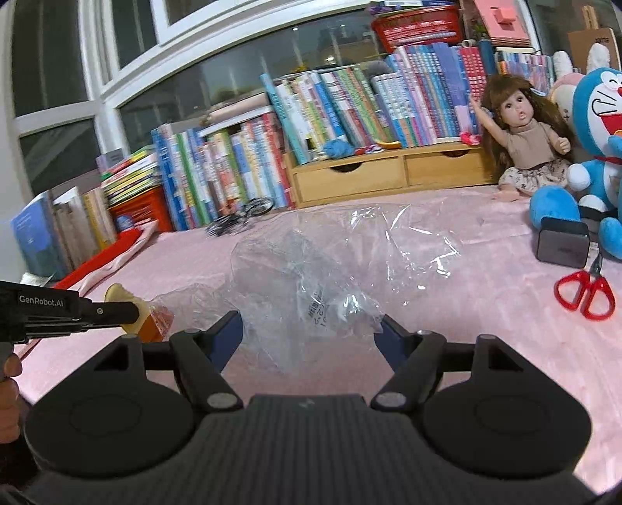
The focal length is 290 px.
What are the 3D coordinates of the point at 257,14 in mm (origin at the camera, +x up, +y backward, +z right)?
(691, -637, -152)

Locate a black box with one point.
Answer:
(562,246)

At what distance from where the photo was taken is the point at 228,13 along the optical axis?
623 millimetres

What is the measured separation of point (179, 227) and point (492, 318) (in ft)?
2.538

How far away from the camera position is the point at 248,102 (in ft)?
2.085

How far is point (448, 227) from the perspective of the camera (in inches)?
15.11

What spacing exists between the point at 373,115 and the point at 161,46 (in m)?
0.743

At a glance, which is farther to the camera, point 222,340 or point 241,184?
point 241,184

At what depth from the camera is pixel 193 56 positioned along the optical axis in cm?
73.1

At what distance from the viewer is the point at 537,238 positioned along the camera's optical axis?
291mm

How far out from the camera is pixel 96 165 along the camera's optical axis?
2.864 feet

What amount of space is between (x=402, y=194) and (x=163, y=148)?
61.0cm

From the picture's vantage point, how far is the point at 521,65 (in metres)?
0.377

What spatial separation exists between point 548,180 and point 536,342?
0.388 metres

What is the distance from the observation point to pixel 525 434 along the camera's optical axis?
0.119 ft

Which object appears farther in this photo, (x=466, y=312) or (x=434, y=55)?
(x=434, y=55)

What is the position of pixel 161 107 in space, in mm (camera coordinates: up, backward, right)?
(551, -925, -571)

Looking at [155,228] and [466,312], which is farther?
[155,228]
